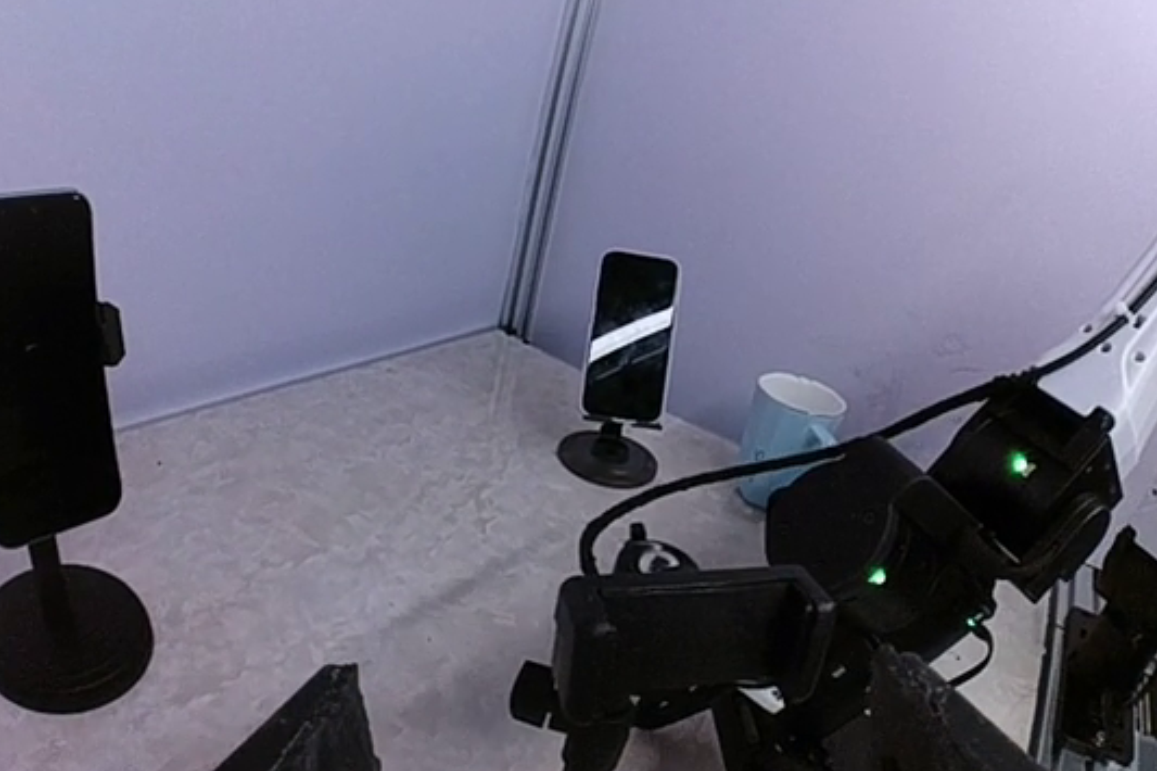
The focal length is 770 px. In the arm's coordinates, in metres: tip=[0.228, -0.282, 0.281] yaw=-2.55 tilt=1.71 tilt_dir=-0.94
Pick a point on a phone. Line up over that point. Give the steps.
Phone: at (16, 255)
Where the gripper would land: below the image
Gap right in the image ≈ -0.237 m
Gap up in the image ≈ 0.163 m
Image right, in the arm's axes = (cos(yaw), sin(yaw)) = (cos(-2.55), sin(-2.55)) = (-0.830, -0.558)
Image up, in the arm's axes = (-sin(yaw), cos(yaw)) = (0.558, -0.830)
Move = gap right × image right + gap up × image up = -0.237 × (-0.830, -0.558) + 0.163 × (0.558, -0.830) = (0.288, -0.003) m
New position = tip + move = (0.228, -0.282) + (0.288, -0.003) = (0.516, -0.285) m
Distance to move = √(0.288² + (-0.003)²) = 0.288 m
Lined up before moving (within 0.02 m)? 0.288 ≥ 0.02, so no
